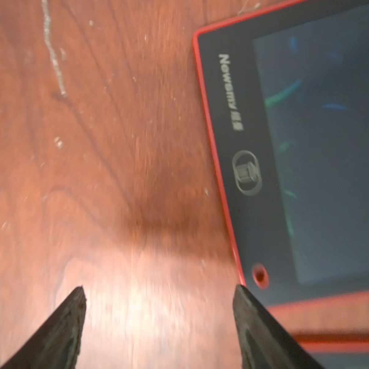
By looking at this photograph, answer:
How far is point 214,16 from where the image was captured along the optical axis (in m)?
0.109

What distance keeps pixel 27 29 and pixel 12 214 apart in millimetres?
100

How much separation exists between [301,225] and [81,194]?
4.83 inches

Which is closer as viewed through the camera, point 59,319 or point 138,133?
point 59,319

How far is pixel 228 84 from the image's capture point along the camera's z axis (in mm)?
111

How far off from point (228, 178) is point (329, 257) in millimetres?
66

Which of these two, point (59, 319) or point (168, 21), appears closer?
point (59, 319)

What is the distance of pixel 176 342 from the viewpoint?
0.123 meters

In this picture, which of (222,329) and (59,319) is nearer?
(59,319)

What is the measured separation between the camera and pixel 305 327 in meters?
0.124

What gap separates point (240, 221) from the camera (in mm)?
117

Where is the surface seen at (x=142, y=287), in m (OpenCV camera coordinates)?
(-0.025, 0.057, 0.120)

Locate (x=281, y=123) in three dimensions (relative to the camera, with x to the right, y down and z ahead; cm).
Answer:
(4.9, -3.0, 11.3)

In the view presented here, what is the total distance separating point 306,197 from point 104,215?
11.0 centimetres

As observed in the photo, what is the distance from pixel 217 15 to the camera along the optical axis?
0.109 m

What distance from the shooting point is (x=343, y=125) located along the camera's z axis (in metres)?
0.114

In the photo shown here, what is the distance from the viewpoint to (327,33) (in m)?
0.111
